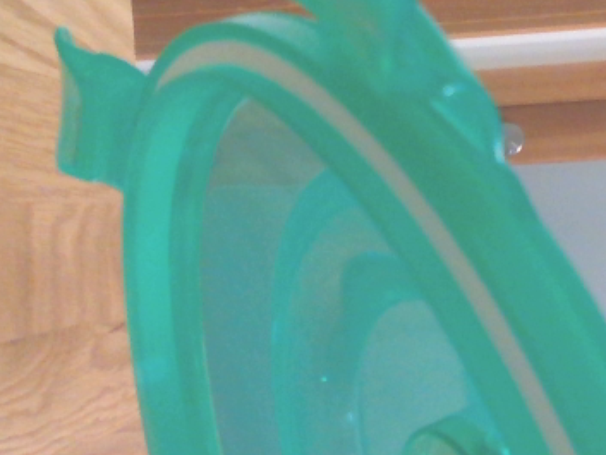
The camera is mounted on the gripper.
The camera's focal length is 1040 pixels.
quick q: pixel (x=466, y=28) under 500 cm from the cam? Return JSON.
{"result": true}
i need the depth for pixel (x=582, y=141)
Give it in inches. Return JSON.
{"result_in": 81.7}
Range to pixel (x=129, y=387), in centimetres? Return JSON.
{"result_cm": 53.1}
